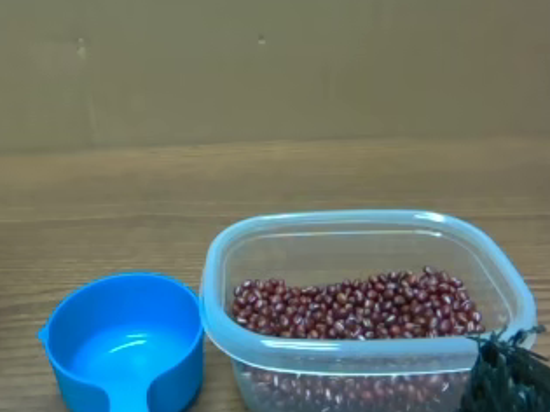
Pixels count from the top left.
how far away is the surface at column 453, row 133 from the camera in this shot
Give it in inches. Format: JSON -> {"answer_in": 25}
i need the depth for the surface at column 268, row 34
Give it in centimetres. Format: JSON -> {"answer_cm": 57}
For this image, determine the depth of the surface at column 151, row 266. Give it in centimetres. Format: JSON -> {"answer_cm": 43}
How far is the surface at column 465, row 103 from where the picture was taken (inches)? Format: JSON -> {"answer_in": 24}
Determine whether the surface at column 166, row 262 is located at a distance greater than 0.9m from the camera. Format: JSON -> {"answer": false}
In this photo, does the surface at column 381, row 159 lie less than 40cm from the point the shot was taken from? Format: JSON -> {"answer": false}
